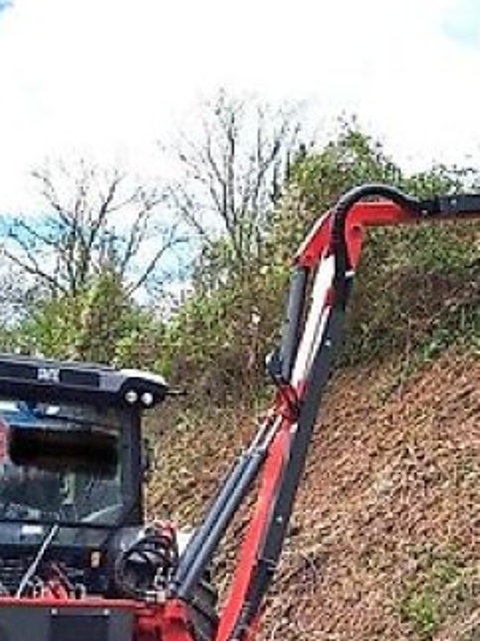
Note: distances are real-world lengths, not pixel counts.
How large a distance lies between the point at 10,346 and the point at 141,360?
28.2 feet

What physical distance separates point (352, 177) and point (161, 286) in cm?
585

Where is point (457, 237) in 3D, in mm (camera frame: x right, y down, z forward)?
(1605, -612, 9604)

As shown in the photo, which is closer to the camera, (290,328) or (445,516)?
(290,328)

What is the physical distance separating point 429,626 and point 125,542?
5.22 feet

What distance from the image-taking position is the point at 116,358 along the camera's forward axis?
1415 centimetres

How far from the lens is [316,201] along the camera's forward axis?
11031 mm

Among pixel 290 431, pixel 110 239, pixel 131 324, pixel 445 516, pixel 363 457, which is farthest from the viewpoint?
pixel 110 239

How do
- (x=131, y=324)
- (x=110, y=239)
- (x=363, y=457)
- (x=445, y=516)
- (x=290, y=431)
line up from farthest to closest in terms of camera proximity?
(x=110, y=239)
(x=131, y=324)
(x=363, y=457)
(x=445, y=516)
(x=290, y=431)

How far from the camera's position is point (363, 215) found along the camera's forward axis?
6045 millimetres

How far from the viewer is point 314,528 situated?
8.42 m

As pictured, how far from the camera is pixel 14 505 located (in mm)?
6273

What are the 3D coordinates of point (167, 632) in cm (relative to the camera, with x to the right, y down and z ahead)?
(-32, 138, 568)

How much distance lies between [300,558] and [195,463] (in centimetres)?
359

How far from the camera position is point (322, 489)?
29.3 ft

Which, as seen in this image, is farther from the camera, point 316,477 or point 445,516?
point 316,477

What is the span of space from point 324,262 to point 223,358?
607 cm

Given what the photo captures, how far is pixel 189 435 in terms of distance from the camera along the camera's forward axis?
12116 millimetres

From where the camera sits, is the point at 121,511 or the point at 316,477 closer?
the point at 121,511

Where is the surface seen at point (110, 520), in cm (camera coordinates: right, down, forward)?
(-65, 100, 646)

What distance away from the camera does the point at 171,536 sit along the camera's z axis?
21.4ft

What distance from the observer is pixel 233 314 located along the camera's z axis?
11989mm

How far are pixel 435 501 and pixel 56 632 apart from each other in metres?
3.03
